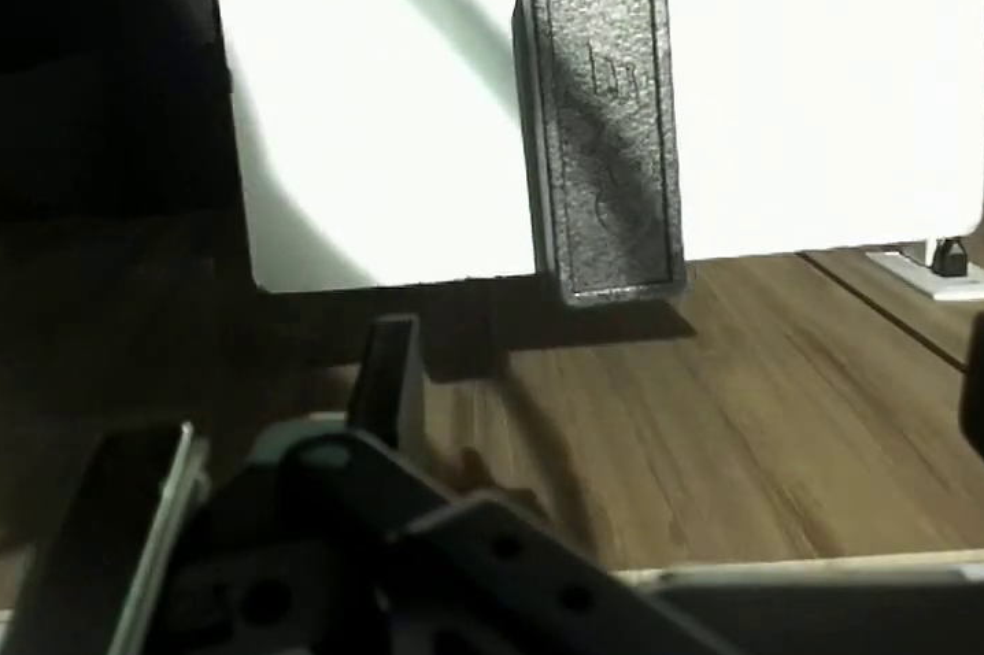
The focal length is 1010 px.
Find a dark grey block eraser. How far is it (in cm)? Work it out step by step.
Position in the image: (595, 8)
Edges: (534, 139), (675, 130)
Size in pixels = sqrt((675 - 534)^2 + (139 - 130)^2) = 141 px
Real size: about 5.3 cm
Distance = focal length * real size / size in pixels = 1010 * 5.3 / 141 = 38.0 cm
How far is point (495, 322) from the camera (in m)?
0.826
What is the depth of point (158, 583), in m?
0.092
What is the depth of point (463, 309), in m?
0.868
